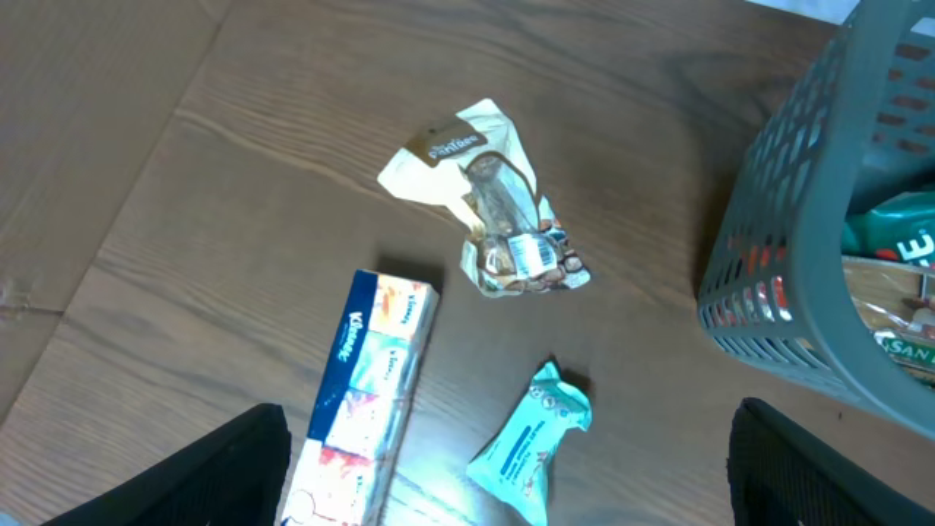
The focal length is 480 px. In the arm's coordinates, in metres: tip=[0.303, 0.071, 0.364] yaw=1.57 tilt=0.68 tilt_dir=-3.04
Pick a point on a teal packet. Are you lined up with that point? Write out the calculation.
Teal packet: at (507, 468)
Spot straight below the gripper: (500, 380)
Error right in the image: about 0.007 m
Error up in the image: about -0.074 m
Image right, in the arm's axes = (cos(yaw), sin(yaw)) = (cos(1.57), sin(1.57)) = (0.001, 1.000)
Image up, in the arm's axes = (-sin(yaw), cos(yaw)) = (-1.000, 0.001)
Move = error right * image right + error up * image up = 0.007 * (0.001, 1.000) + (-0.074) * (-1.000, 0.001) = (0.074, 0.007) m
New position = tip + move = (0.303, 0.071) + (0.074, 0.007) = (0.377, 0.078) m
Length of the move = sqrt(0.074^2 + 0.007^2) = 0.074 m
Lined up (within 0.02 m)? 0.074 >= 0.02, so no
